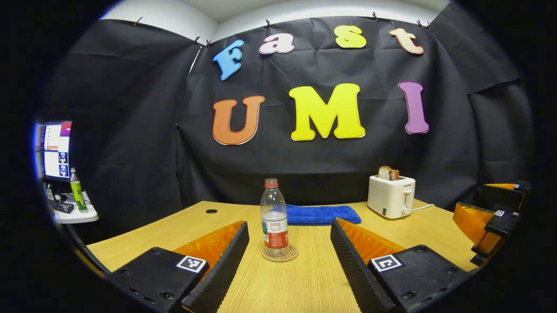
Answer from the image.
[request] Depth estimate for the white toaster seen at (391, 197), please. Use centimetres. Answer in JSON.
[reply] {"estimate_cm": 42.9}
[request] Of the folded blue towel seen at (317, 214) and the round coaster seen at (280, 254), which lies nearer to the camera? Answer in JSON.
[reply] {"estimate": "round coaster"}
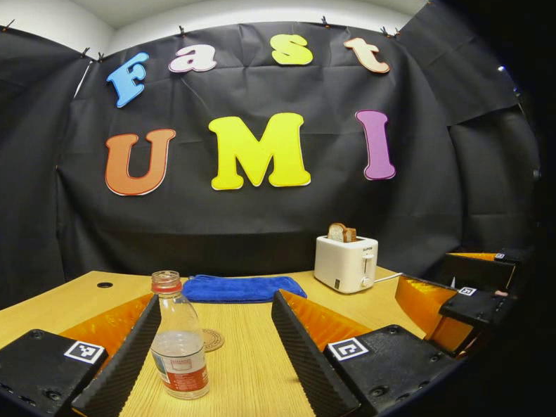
[request] Depth estimate for the spot at pixel (83, 177), please. Use centimetres. Answer in JSON.
[reply] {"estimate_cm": 62.4}
[request] Of the spot at pixel (316, 290) and the spot at pixel (336, 198), which lies nearer to the camera? Answer in JSON.
[reply] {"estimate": "spot at pixel (316, 290)"}
